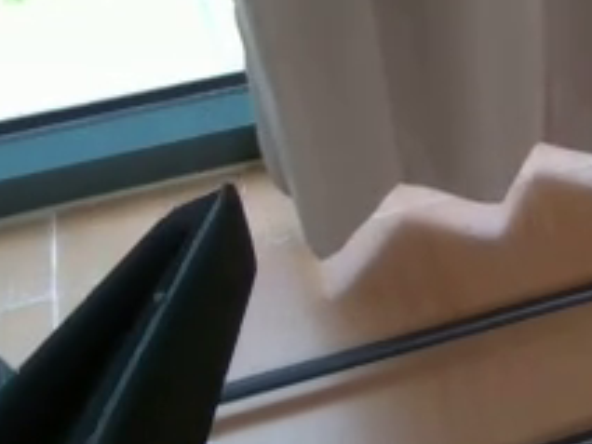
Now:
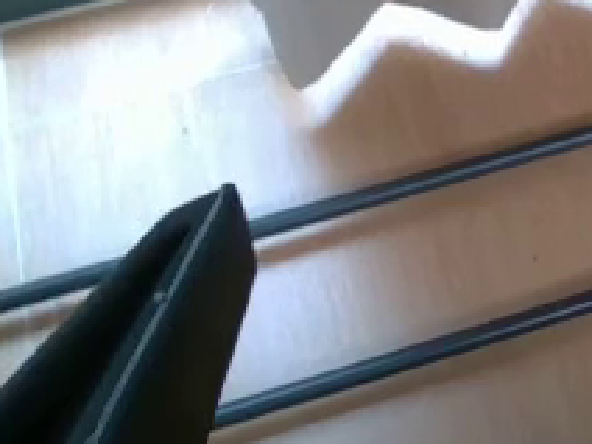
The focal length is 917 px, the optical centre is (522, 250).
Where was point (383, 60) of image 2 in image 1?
[396, 235]
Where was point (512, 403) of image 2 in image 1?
out of view
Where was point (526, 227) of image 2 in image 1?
[524, 377]
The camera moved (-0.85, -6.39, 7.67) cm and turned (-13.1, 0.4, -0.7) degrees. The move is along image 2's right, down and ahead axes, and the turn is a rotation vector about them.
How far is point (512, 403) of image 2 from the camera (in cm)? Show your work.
In image 1: out of view, so can't triangulate
Depth ≈ 78.9 cm
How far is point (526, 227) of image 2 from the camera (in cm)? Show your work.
In image 1: (524, 377)
Lens distortion: small
With the camera's turn undone = (524, 377) rotated by (13.1, -0.4, 0.7) degrees = (517, 166)
Disparity in y = 166 - 227 = -61 px
Pixels from centre = 166 - 250 = -84 px
Depth = (focal length · move down - pixels from centre · move ahead) / disparity = (917 · (-6.39) - (-84) · 7.67) / (-61) = (-5859.63 - (-644.28)) / (-61) = -5215.35 / (-61) = 85.5 cm
